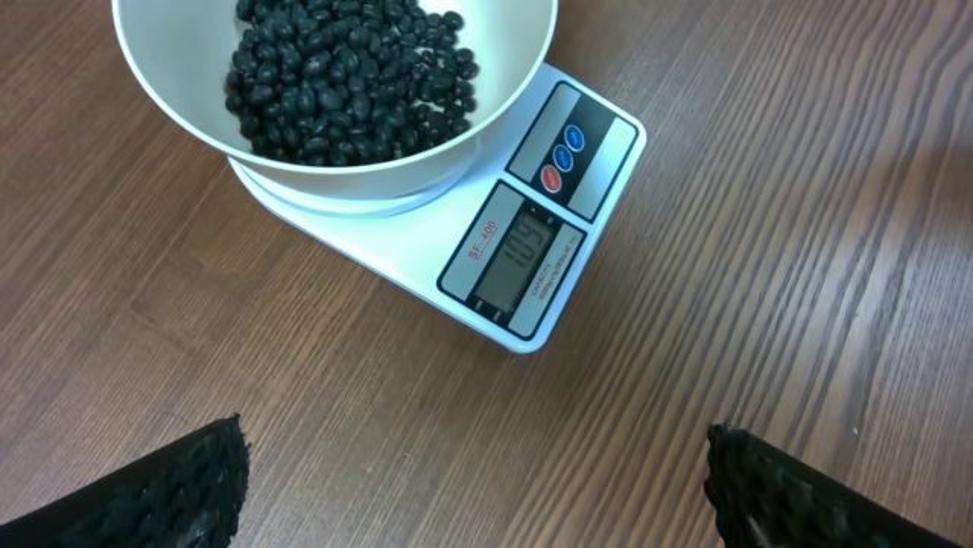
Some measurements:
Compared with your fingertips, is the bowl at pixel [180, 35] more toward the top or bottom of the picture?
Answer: The bowl at pixel [180, 35] is nearer the top of the picture than the fingertips.
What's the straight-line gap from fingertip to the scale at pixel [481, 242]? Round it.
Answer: 17 centimetres in a straight line.
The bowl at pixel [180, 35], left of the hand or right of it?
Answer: My answer: left.
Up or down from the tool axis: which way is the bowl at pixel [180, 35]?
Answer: Move up.
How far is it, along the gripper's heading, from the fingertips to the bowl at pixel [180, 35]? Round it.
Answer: 16 centimetres ahead.
